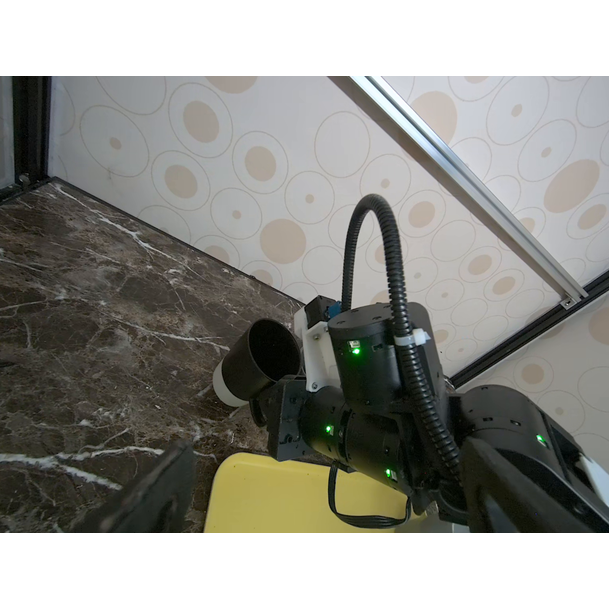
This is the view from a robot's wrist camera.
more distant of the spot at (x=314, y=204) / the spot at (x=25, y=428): spot at (x=314, y=204)
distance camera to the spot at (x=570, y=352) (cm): 67.2
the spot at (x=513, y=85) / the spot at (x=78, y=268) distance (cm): 75.6
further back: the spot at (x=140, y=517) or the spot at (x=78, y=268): spot at (x=78, y=268)
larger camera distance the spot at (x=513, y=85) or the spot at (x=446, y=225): spot at (x=446, y=225)
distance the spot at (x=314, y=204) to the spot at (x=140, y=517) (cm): 56.3
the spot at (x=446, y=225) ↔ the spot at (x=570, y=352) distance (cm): 50.9
